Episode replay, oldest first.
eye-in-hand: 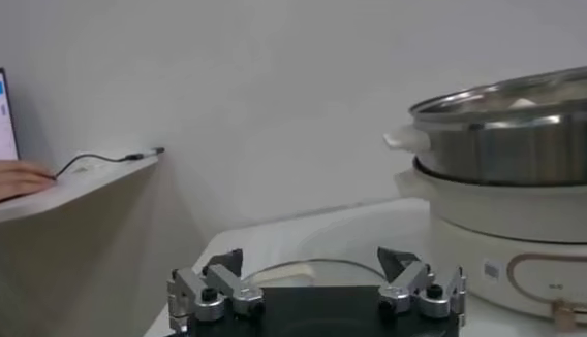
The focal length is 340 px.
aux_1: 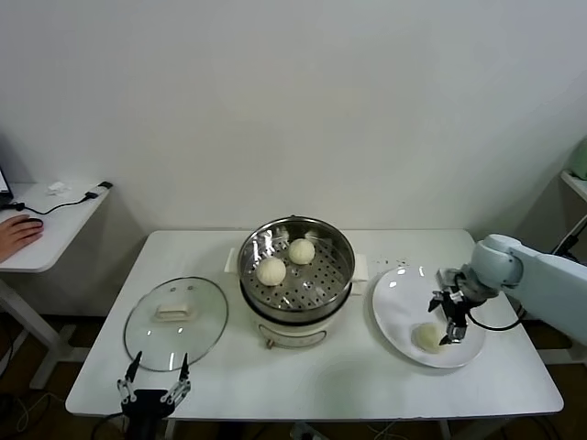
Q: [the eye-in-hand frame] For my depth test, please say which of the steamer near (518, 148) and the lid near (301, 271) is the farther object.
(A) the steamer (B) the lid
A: (B)
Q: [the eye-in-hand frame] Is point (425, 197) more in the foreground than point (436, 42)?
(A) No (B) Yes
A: (B)
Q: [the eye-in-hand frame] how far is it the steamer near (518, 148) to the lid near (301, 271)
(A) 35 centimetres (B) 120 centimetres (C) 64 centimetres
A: (A)
